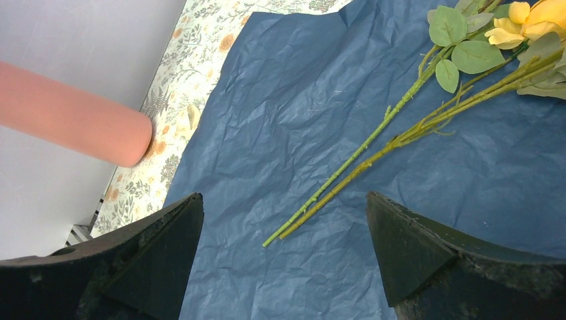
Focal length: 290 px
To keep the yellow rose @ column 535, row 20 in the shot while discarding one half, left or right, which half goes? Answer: left
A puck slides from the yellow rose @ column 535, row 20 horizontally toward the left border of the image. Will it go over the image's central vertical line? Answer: yes
